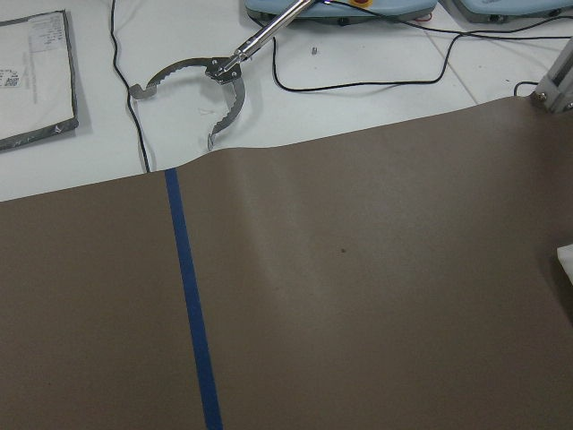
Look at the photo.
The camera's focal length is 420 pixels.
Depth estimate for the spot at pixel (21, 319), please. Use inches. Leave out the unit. 11.6
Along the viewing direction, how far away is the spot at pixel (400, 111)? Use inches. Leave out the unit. 22.1
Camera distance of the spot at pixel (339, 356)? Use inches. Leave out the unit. 11.3
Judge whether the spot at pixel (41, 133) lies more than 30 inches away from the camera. Nope.
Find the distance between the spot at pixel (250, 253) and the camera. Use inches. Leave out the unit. 12.8
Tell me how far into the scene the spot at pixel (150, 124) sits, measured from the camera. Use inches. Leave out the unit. 21.1
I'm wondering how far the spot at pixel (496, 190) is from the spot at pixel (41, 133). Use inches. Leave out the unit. 20.4
